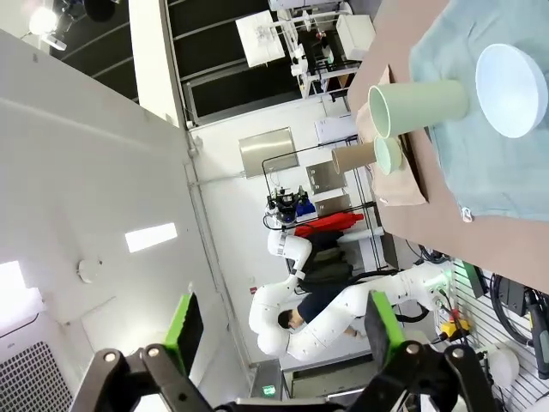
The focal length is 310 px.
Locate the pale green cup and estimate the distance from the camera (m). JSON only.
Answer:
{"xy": [420, 105], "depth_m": 0.406}

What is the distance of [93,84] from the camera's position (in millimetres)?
2103

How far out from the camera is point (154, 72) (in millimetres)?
3879

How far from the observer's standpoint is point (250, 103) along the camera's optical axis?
14.668 feet

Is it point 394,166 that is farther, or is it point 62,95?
point 62,95

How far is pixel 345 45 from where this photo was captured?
8.283ft

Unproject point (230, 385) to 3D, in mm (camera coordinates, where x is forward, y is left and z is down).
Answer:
(3905, 682, 2442)

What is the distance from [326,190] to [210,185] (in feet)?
5.801

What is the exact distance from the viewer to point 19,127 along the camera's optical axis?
4.267 feet

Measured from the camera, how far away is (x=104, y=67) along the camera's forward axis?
3.831 metres

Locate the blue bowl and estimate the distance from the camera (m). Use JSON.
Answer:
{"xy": [512, 77], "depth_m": 0.256}

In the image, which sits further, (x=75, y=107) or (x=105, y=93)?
(x=105, y=93)

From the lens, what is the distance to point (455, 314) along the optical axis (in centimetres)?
90.1

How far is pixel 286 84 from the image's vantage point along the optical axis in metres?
4.371

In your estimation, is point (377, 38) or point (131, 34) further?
point (131, 34)

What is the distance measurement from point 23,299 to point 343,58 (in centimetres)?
329.6

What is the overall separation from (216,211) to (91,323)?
123.17 inches

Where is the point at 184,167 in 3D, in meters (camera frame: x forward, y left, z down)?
(4.281, 1.350, -0.643)

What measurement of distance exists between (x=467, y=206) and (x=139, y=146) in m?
3.101
